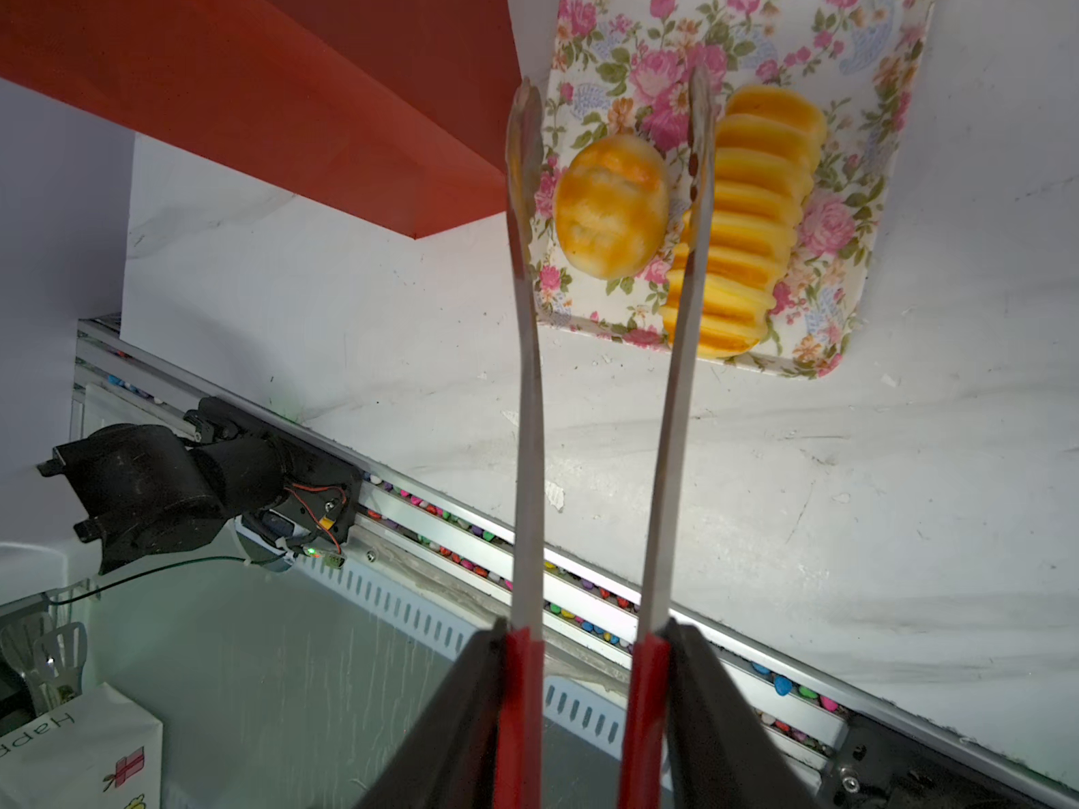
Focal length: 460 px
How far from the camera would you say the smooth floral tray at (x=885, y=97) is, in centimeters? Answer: 26.3
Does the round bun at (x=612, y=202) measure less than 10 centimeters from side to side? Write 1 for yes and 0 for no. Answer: 1
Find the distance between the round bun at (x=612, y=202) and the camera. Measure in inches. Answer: 10.6
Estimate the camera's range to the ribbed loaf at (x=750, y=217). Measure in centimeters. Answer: 25.2
